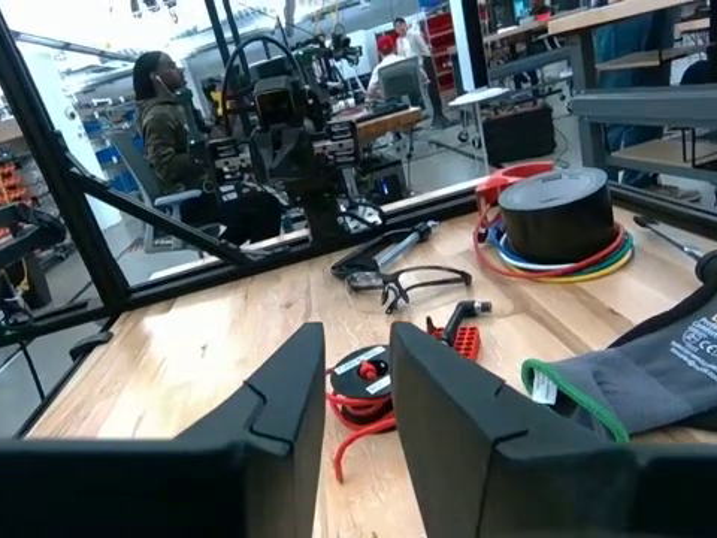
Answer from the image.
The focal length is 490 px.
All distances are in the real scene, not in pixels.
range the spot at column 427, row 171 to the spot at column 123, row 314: 3.821 metres
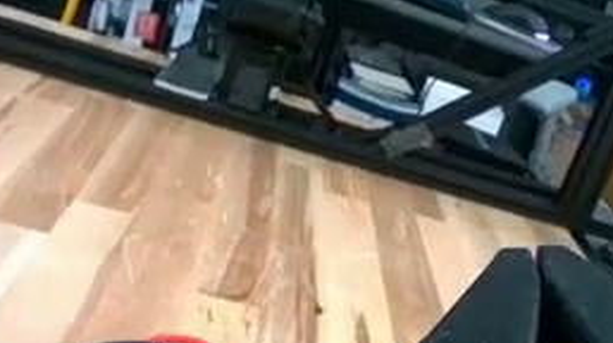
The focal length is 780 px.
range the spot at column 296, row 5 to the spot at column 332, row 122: 0.138 metres
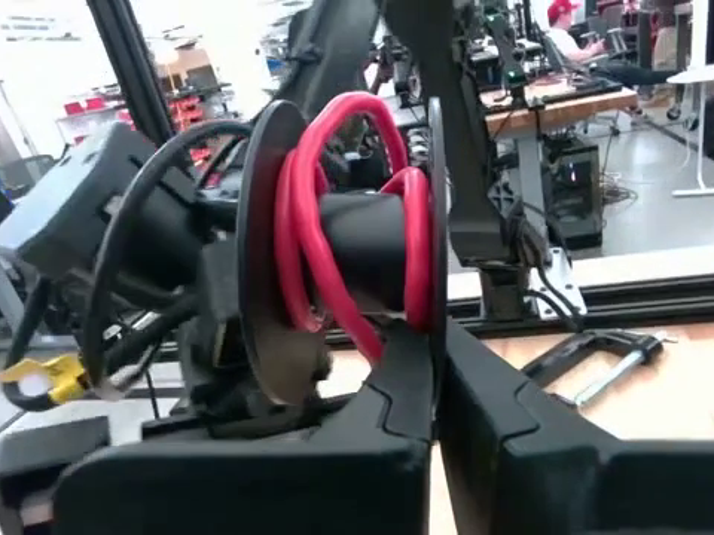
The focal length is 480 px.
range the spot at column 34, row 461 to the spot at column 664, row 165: 3.999 metres
